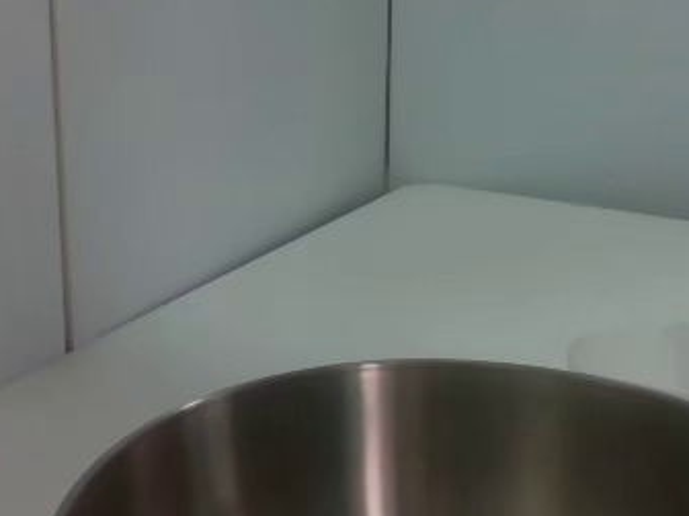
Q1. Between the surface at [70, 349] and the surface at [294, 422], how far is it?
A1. 27.7 centimeters

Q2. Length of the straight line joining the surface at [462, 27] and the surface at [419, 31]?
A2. 3.4 centimeters

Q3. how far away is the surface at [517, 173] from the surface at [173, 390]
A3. 43.6 centimeters

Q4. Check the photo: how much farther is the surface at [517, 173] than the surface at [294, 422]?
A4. 55.6 centimeters

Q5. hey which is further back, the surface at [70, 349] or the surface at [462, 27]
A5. the surface at [462, 27]

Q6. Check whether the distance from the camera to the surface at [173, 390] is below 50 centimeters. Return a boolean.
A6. false

